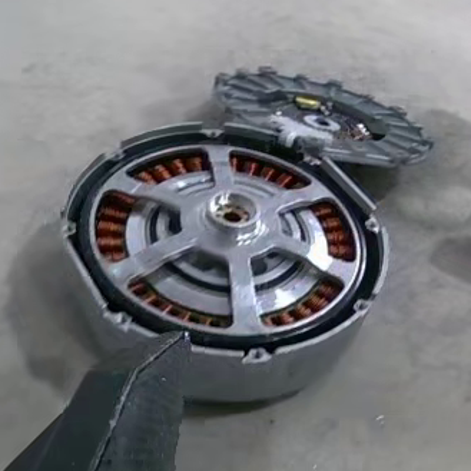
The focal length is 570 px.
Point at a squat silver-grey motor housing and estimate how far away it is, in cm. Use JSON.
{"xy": [222, 256], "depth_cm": 13.9}
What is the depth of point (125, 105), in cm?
22.3
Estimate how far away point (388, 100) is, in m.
0.271
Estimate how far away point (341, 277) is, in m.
0.144
